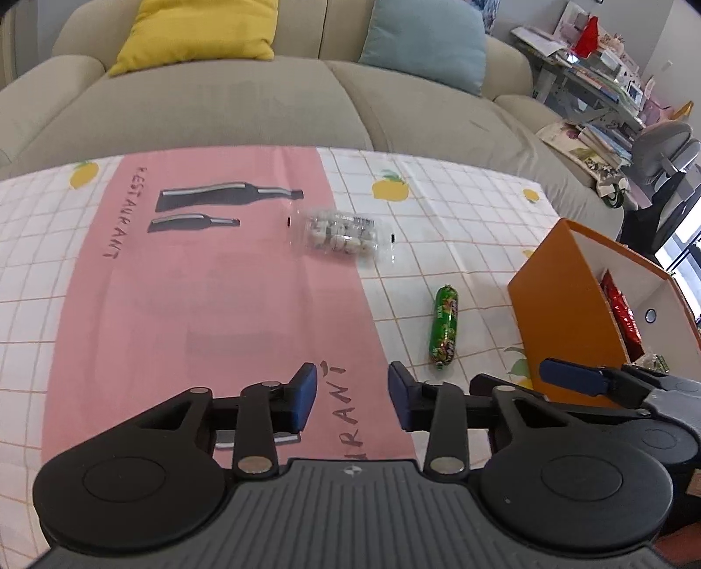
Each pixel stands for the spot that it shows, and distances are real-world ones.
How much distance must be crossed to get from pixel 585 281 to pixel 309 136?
447 millimetres

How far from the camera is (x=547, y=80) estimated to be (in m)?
1.119

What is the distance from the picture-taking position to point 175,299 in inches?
9.95

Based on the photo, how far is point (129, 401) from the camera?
0.630 ft

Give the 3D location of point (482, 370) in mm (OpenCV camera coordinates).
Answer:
(122, 72, 286)

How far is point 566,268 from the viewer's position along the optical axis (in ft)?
0.883

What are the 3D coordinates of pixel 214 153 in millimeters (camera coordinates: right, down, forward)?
(-195, -198, 400)

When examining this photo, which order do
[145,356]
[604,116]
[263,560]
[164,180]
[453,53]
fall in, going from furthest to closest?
[604,116], [453,53], [164,180], [145,356], [263,560]

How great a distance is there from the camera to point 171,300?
0.824 ft

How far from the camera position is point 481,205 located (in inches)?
18.52

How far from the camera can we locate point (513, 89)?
111.0cm

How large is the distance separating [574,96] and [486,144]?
3.727ft

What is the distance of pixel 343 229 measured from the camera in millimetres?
332

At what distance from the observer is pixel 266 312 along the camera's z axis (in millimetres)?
269

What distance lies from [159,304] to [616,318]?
0.494 meters

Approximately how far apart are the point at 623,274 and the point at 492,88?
3.769ft

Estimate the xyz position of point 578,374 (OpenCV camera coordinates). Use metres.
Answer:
(0.146, 0.052, 0.171)

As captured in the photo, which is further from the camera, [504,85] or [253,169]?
[504,85]

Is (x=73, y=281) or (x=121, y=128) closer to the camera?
(x=73, y=281)

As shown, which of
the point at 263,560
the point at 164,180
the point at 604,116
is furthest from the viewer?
the point at 604,116

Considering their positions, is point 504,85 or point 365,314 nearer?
point 365,314

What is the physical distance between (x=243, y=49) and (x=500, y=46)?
3.559ft

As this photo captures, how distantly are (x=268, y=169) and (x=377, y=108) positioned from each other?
36.5 cm
